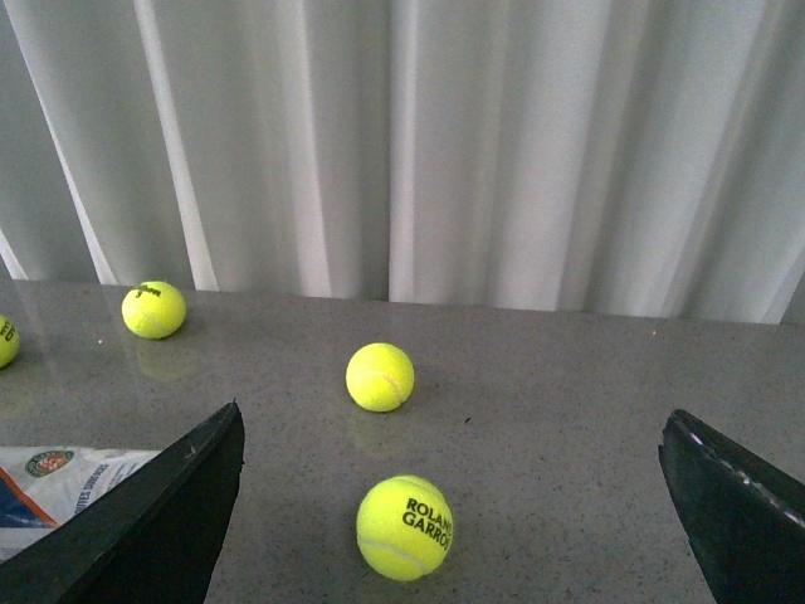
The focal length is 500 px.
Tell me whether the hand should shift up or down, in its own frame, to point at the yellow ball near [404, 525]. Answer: down
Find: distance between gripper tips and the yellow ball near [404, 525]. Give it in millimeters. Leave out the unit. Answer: 257
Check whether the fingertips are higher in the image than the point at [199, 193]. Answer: no
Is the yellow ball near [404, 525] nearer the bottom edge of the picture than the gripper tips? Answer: yes
